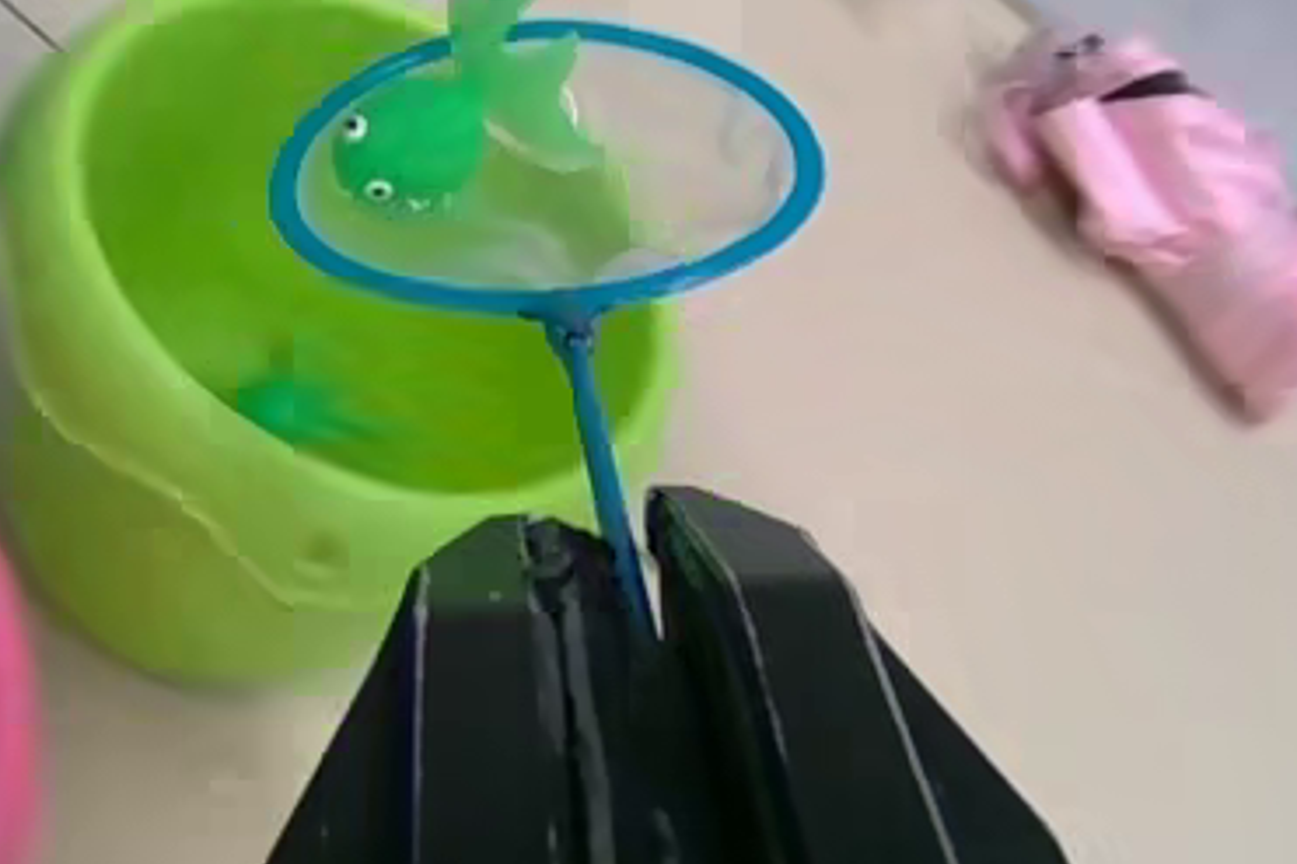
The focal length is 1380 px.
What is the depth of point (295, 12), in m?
0.240
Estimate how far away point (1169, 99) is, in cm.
52.1
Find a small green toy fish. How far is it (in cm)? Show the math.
Position in the image: (414, 145)
Edges: (354, 108), (574, 50)
Size in pixels = √((574 − 354)² + (108 − 50)²) = 228 px
Actual size ≈ 3.4 cm
Depth = focal length × actual size / size in pixels = 1380 × 3.4 / 228 = 20.6 cm
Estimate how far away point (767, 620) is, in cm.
7.0
